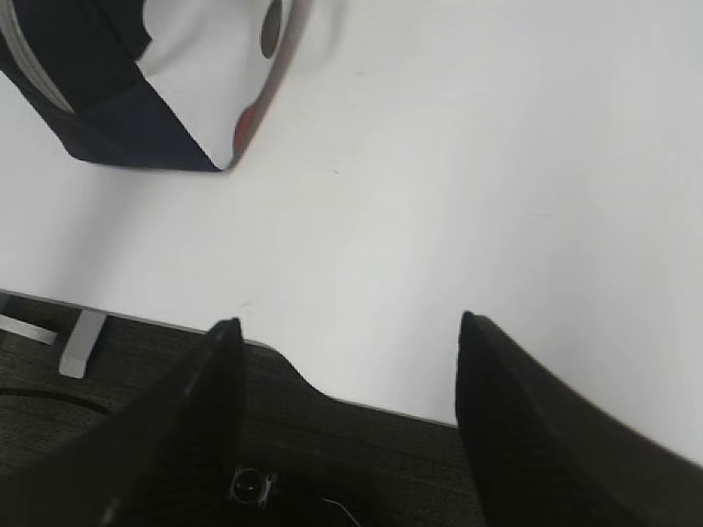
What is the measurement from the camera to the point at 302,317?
1.227ft

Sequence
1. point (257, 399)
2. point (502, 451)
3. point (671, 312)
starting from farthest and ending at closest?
1. point (257, 399)
2. point (671, 312)
3. point (502, 451)

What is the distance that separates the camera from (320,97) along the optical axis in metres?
0.452

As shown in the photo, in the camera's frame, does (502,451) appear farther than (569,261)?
No

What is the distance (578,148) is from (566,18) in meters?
0.127

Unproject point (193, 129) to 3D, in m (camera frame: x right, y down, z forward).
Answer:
(-0.118, -0.084, 0.397)

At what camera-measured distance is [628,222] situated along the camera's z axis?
37.0 centimetres

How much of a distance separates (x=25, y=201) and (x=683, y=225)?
500 mm

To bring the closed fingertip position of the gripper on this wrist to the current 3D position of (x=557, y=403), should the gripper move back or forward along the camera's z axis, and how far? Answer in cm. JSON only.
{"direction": "back", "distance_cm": 3.8}

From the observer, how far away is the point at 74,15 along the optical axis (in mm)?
317

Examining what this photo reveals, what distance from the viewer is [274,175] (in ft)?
1.399

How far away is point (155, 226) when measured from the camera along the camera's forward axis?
422 millimetres

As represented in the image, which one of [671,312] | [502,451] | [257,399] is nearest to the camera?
[502,451]

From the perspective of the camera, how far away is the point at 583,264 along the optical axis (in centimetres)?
36.2

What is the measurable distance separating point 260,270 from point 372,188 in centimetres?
10.4

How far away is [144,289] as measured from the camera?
40.0 cm

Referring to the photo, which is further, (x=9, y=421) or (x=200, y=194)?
(x=9, y=421)

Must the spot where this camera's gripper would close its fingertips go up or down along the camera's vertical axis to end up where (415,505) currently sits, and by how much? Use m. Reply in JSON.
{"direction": "down", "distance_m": 0.451}

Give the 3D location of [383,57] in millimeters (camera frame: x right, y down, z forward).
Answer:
(25, -158, 460)

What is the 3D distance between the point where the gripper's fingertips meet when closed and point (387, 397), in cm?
23.6

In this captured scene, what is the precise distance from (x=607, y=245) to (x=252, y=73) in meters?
0.291

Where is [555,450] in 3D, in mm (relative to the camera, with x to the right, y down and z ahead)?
(26, 27, 71)

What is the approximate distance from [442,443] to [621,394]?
0.756m

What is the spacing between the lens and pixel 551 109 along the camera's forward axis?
1.361 ft

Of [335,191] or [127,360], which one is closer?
[335,191]

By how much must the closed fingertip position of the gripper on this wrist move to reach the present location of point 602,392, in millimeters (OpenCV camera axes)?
(151, 65, 208)

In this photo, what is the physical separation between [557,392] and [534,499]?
0.018 meters
